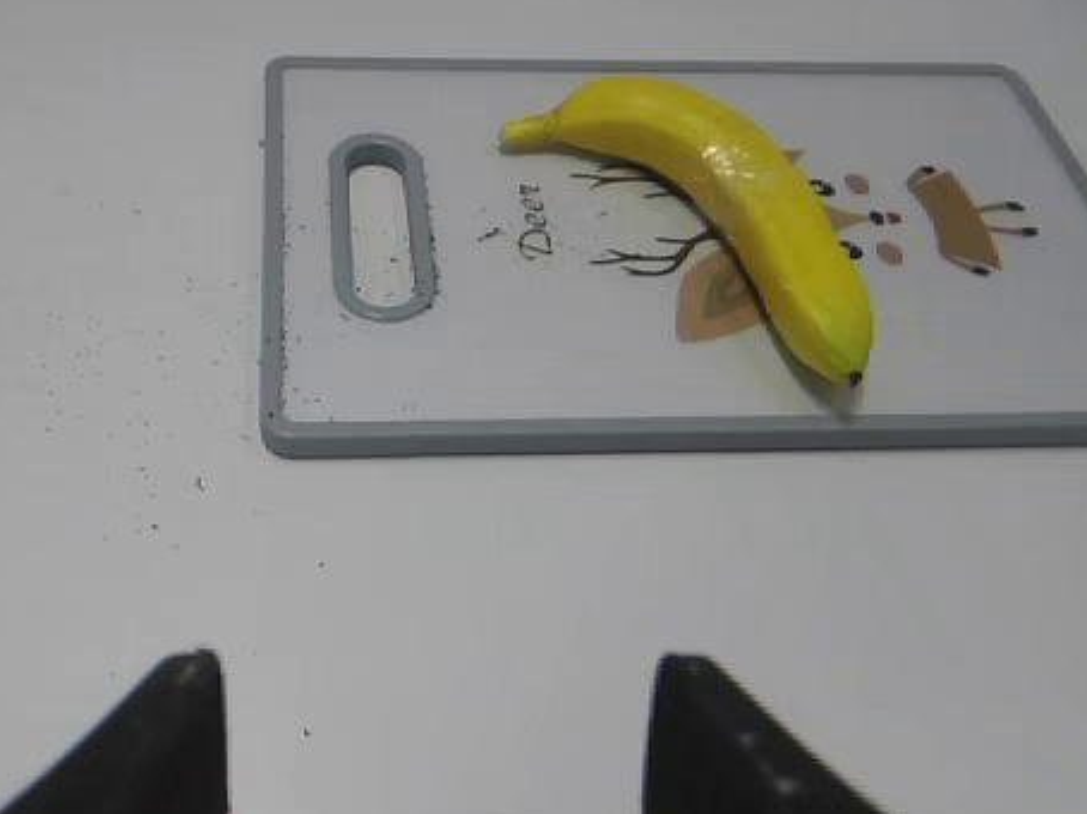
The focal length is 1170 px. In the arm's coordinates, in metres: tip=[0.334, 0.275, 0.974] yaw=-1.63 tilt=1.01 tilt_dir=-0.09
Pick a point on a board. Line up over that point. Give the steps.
Board: pixel (302, 250)
Going straight down, the gripper lands: below the picture
Offset right in the picture ≈ -0.040 m
Offset up in the picture ≈ 0.296 m
Picture right, in the arm's axes = (cos(yaw), sin(yaw)) = (cos(-1.63), sin(-1.63)) = (-0.059, -0.998)
Picture up, in the arm's axes = (-sin(yaw), cos(yaw)) = (0.998, -0.059)
Move = offset right * picture right + offset up * picture up = -0.040 * (-0.059, -0.998) + 0.296 * (0.998, -0.059) = (0.298, 0.022) m
New position = tip + move = (0.334, 0.275) + (0.298, 0.022) = (0.632, 0.297) m
Length of the move = sqrt(0.298^2 + 0.022^2) = 0.299 m
Already lined up (within 0.02 m)? 0.299 >= 0.02, so no
